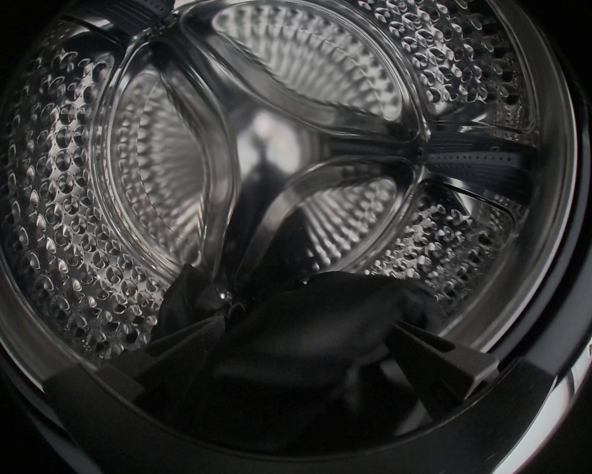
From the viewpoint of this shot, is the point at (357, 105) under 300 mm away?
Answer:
Yes.
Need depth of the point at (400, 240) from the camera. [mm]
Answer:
About 250 mm from the camera.
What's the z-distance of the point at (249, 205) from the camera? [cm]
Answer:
Roughly 17.5 cm.
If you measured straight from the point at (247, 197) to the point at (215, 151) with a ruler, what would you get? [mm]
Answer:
Roughly 60 mm in a straight line.
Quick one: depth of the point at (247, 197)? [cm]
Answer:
17.0 cm from the camera.
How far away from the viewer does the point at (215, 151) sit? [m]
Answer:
It's roughly 0.147 m from the lens.
